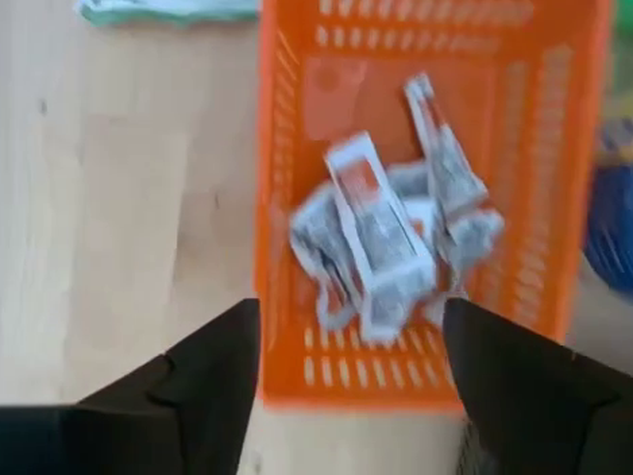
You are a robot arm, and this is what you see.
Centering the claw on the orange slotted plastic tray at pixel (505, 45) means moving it 3 in right and 3 in up.
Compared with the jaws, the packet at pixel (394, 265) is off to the right.
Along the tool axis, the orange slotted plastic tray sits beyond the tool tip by 4 in.
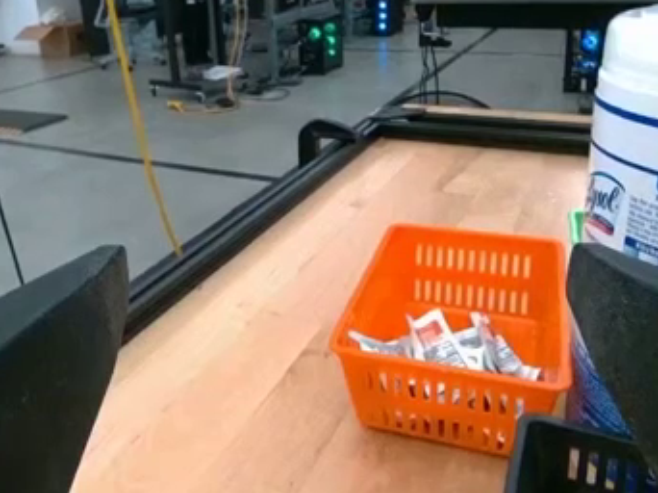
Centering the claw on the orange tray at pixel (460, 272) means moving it 4 in right and 6 in down.
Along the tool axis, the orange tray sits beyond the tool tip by 10 in.
